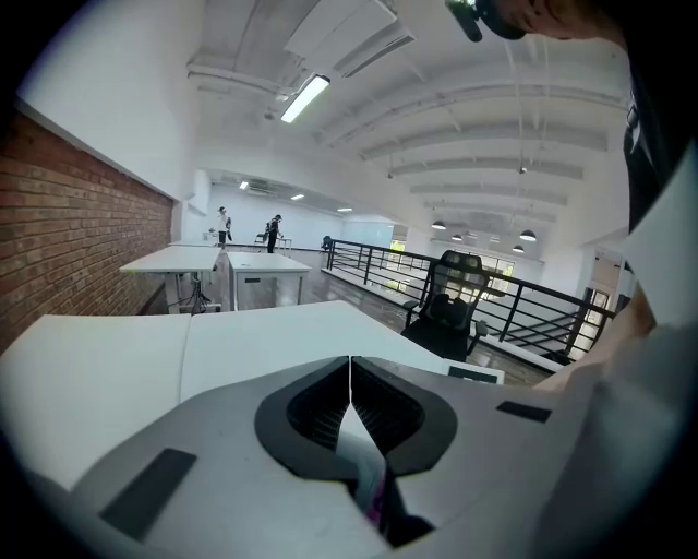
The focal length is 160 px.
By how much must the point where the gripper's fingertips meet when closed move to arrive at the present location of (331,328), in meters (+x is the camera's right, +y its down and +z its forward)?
(-0.061, 0.110, 0.418)

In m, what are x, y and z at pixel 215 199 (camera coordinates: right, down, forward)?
(-4.262, -2.568, 4.222)

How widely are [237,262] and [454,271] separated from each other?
1.770 meters

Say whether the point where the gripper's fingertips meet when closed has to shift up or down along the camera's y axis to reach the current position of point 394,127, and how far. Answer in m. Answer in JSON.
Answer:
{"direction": "up", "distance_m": 3.146}

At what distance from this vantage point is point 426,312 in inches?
57.42

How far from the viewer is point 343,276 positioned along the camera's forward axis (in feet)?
13.584

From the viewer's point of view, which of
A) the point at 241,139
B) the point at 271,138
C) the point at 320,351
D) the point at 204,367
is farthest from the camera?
the point at 271,138

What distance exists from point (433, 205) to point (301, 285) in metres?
6.009

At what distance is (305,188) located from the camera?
3495 mm

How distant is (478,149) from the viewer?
254.2cm

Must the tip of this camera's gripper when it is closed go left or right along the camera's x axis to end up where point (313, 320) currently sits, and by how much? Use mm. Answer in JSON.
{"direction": "left", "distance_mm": 123}

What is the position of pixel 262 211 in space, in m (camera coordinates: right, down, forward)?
(-2.808, -2.229, 4.919)

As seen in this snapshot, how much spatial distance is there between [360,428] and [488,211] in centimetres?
671.5

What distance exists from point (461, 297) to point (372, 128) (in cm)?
337.6

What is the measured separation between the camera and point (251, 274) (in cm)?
102.8

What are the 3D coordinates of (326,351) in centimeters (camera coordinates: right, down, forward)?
(-5.4, 19.1, 41.3)

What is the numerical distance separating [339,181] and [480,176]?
3928 mm

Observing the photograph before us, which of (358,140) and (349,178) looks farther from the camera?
(349,178)

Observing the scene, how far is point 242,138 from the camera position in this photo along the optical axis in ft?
7.554

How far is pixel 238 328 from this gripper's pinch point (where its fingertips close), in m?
0.440

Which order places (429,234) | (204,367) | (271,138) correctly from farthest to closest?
(429,234) > (271,138) > (204,367)

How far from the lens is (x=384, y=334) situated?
542 millimetres

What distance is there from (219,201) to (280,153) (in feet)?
10.039

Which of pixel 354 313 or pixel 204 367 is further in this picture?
pixel 354 313

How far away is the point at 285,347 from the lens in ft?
1.273

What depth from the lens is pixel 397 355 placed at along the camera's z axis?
0.438 m

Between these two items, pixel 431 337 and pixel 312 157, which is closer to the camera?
pixel 431 337
